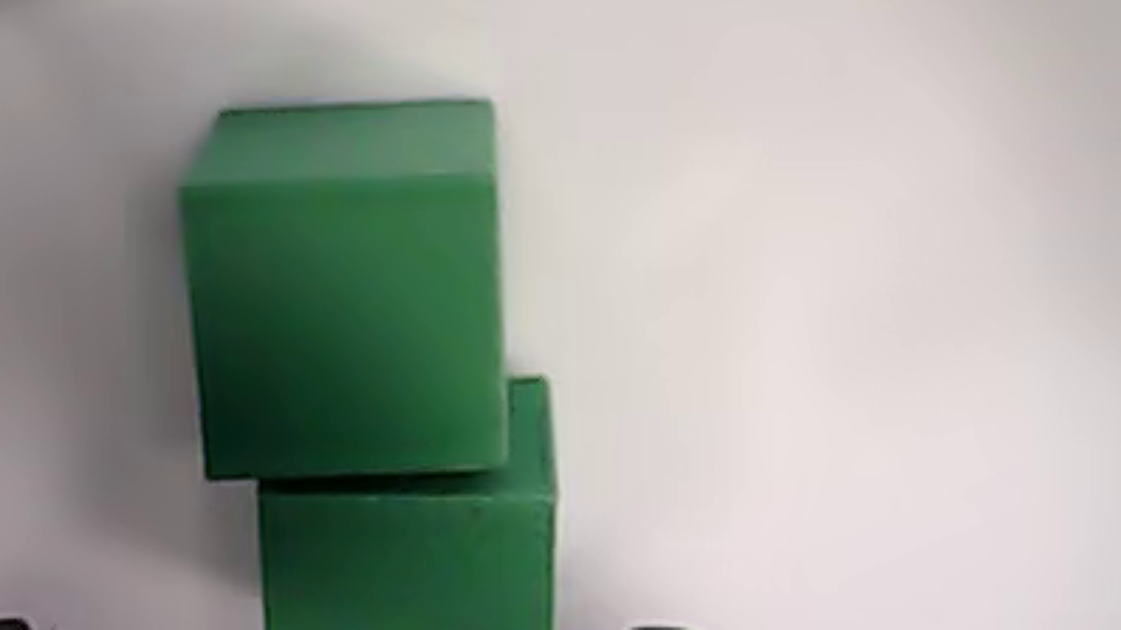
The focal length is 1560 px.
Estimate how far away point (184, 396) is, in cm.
12.0
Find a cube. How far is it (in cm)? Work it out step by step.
Location: (413, 594)
Edge pixels: (264, 563), (552, 563)
Size in pixels = 552 - 264 = 288 px
Real size ≈ 2.0 cm
Distance = focal length * real size / size in pixels = 1560 * 2.0 / 288 = 10.8 cm
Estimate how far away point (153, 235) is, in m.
0.115
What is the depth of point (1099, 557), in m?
0.121
